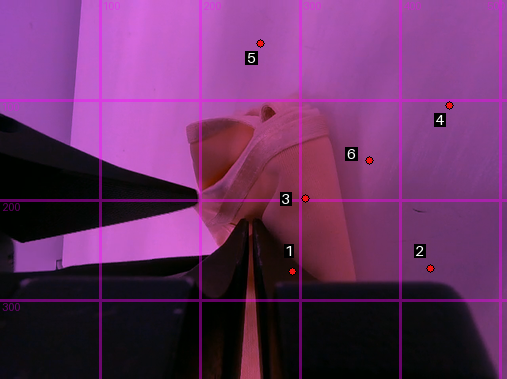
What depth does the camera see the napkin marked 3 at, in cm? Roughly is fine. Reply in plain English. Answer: Estimated at 11 cm.
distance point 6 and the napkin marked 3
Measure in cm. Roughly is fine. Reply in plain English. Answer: Estimated: 3 cm.
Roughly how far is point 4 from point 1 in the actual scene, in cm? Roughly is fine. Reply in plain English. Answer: The distance is about 7 cm.
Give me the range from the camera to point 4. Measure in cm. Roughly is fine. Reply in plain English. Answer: Approximately 9 cm.
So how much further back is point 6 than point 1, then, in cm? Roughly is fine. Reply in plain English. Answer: 3 cm more distance.
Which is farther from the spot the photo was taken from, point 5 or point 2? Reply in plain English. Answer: Point 5 is the farther one.
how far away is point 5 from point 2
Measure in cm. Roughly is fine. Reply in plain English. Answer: Approximately 13 cm.
